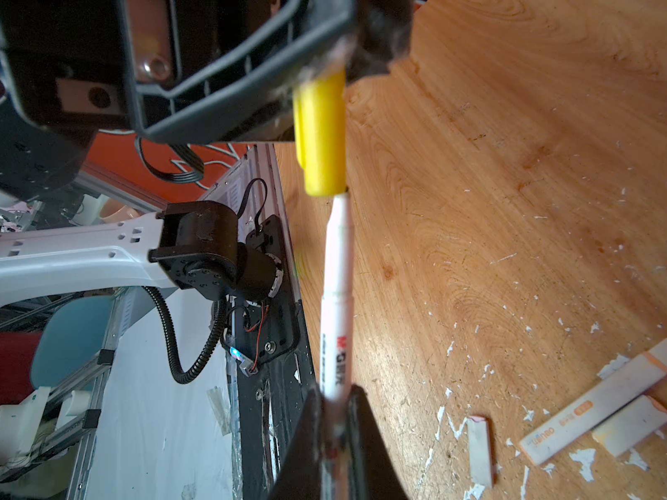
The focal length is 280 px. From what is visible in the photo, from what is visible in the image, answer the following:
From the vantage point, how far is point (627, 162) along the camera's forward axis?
20.9 cm

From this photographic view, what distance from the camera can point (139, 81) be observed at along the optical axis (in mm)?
80

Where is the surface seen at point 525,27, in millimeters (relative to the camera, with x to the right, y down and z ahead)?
(213, -232, 302)

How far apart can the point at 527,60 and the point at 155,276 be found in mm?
431

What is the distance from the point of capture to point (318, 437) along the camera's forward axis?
0.242 ft

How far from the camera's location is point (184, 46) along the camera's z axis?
3.12 inches

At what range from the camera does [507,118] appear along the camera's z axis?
0.909 feet

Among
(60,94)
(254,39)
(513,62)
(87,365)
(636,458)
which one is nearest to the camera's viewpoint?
(254,39)

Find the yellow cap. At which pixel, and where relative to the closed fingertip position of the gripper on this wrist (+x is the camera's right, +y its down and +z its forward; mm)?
(320, 134), offset (-3, -74, -30)

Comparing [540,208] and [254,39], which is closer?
[254,39]

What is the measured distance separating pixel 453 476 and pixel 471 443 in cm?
2.9

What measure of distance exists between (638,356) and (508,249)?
0.10 meters

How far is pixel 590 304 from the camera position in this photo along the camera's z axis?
195 millimetres

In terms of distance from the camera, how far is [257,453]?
0.31 metres

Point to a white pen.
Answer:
[337,277]

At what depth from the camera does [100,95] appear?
0.09m

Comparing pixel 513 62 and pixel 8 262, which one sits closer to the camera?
pixel 8 262

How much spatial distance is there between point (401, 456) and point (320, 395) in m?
0.20

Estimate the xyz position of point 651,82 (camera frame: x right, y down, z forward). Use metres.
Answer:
(0.254, -0.126, 0.217)
